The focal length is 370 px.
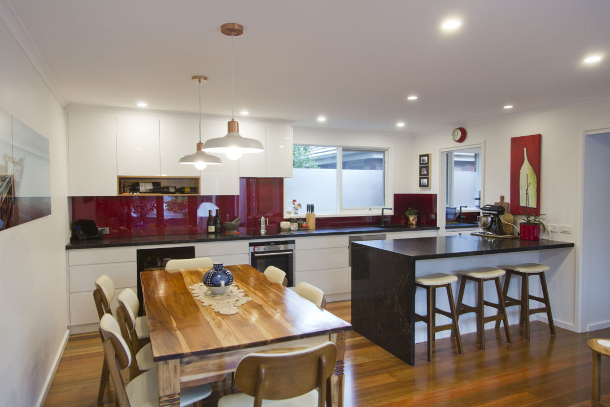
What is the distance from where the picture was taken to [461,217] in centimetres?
638

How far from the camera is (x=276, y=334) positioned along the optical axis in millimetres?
1763

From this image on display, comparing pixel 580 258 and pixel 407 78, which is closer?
pixel 407 78

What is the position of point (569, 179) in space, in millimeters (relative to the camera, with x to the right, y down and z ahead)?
(2818, -256, 3986)

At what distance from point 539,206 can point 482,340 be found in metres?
1.83

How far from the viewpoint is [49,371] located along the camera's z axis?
289cm

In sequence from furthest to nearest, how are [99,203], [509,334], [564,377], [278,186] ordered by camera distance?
[278,186] > [99,203] > [509,334] > [564,377]

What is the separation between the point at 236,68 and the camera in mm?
2826

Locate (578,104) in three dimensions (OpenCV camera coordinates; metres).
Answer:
(2.84, -1.03, 3.88)

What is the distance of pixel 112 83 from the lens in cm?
322

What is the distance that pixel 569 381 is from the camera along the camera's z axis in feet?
9.53

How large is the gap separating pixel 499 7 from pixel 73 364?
405 centimetres

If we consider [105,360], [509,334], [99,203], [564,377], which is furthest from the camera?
[99,203]

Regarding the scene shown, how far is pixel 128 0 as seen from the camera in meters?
1.80

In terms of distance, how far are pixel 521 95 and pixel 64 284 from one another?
4926 millimetres

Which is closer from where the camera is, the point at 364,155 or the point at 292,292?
the point at 292,292

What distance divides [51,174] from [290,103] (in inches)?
90.9

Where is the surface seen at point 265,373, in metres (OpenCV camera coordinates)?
(-0.16, 0.68, 1.51)

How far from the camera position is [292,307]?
2.18 metres

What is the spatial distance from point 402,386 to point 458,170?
4.91m

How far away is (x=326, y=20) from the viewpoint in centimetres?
203

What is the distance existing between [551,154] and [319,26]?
3.39m

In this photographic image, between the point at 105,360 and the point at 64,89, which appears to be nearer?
the point at 105,360
